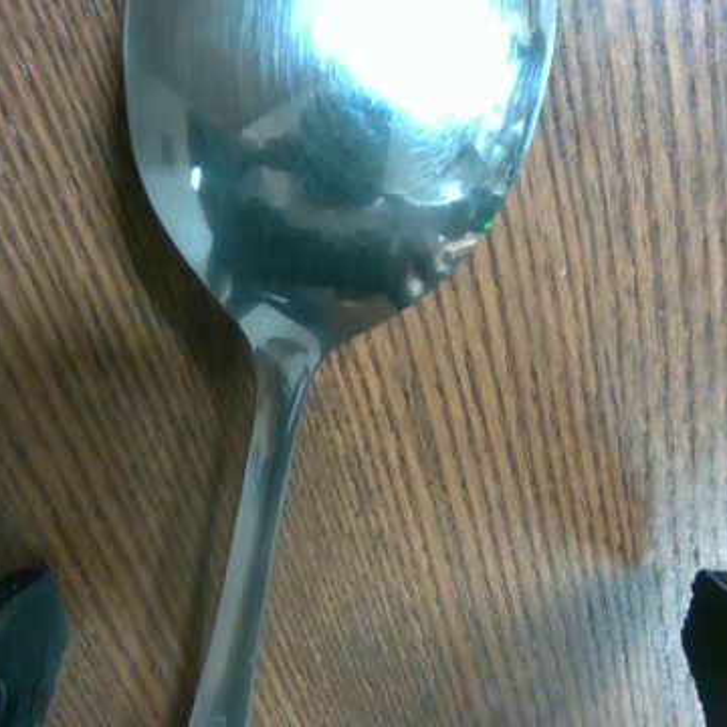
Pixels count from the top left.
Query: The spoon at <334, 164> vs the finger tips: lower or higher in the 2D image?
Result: Higher.
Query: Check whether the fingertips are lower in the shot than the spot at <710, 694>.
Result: No.
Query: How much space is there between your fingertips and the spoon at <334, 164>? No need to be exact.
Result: 6 centimetres.
